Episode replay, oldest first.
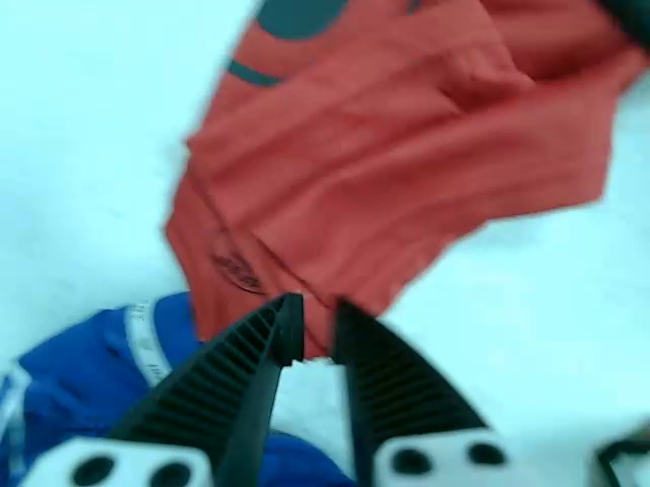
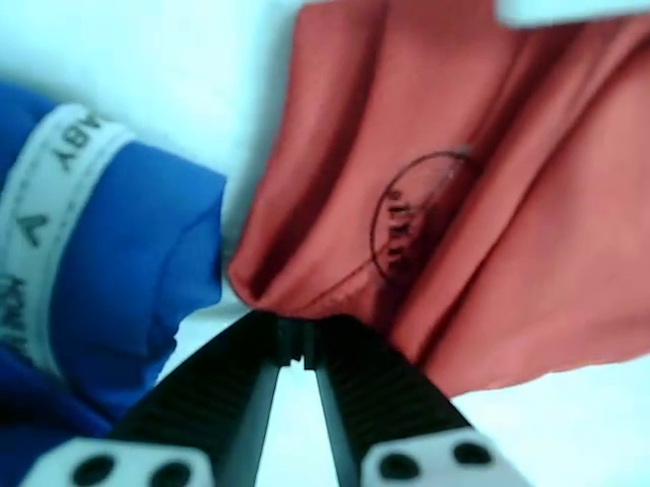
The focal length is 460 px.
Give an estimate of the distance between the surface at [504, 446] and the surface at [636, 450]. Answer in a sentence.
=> From the surface at [504, 446] to the surface at [636, 450] it is 3.1 inches.
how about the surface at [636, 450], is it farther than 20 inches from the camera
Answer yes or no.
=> No.
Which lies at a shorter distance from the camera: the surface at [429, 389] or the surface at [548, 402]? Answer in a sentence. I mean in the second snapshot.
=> Measured from the camera, the closer of the surface at [429, 389] and the surface at [548, 402] is the surface at [429, 389].
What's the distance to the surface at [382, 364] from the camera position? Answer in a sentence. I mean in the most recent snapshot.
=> The surface at [382, 364] is at a depth of 4.0 inches.
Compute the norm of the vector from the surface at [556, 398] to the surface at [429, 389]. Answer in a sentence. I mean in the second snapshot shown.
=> From the surface at [556, 398] to the surface at [429, 389] it is 3.7 inches.
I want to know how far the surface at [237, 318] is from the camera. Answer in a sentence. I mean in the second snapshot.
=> The camera is separated from the surface at [237, 318] by 5.1 inches.
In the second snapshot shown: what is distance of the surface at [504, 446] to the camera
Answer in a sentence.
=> The distance between the lens and the surface at [504, 446] is 7.2 inches.
